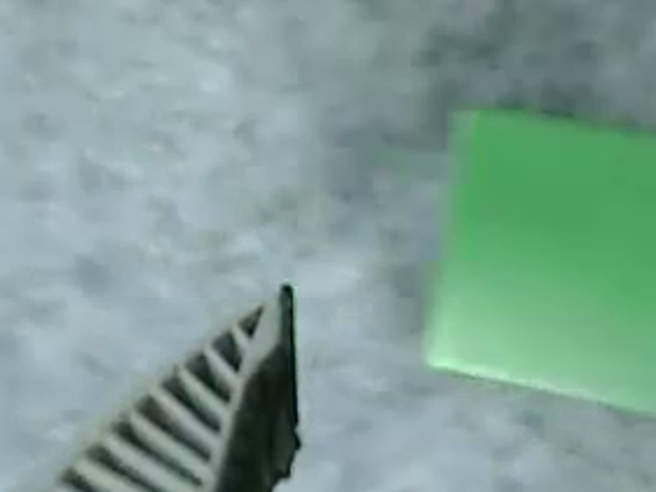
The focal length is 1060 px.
Point (486, 33) appears at a camera distance of 13.4 cm.
Going straight from point (521, 488) to point (514, 188) covers 4.6 cm.
The 3D distance between point (390, 169) and point (301, 148) comes to 1.3 cm.
Point (263, 155) sits 14.6 cm from the camera.
The image puts point (521, 488) at a depth of 15.1 cm.
Relative to the camera, point (296, 24) sits at a depth of 14.0 cm.
